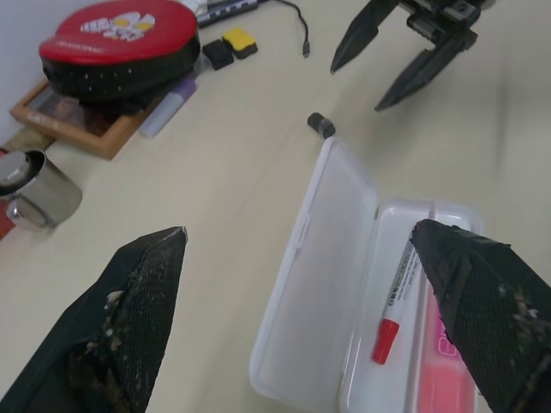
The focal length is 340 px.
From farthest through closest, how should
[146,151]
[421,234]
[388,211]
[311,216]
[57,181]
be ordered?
1. [146,151]
2. [57,181]
3. [388,211]
4. [311,216]
5. [421,234]

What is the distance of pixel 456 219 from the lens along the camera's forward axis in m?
0.305

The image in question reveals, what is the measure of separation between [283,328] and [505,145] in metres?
0.296

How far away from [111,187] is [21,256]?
126 millimetres

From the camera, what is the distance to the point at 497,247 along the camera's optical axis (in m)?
0.074

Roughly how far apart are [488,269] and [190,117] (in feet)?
1.503

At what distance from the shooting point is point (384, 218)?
320mm

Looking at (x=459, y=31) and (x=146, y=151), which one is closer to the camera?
(x=459, y=31)

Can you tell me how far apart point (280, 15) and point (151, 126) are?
1.000 feet

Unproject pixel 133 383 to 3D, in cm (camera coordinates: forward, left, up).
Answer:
(6.4, 2.7, -3.4)

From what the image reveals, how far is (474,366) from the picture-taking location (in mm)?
73

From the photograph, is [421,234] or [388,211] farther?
[388,211]

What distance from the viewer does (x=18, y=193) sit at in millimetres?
360

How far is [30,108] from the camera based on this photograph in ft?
1.546

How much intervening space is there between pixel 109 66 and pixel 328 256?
349 mm

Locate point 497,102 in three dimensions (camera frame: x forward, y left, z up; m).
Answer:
(0.371, -0.246, 0.117)

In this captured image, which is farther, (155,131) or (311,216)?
(155,131)

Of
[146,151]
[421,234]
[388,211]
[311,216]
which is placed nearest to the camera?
[421,234]

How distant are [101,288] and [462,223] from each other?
1.021 ft

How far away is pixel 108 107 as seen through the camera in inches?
18.25

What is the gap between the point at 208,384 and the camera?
10.56 inches

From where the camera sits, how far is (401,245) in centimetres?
30.2

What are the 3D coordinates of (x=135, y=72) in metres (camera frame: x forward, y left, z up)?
(0.423, 0.175, 0.171)
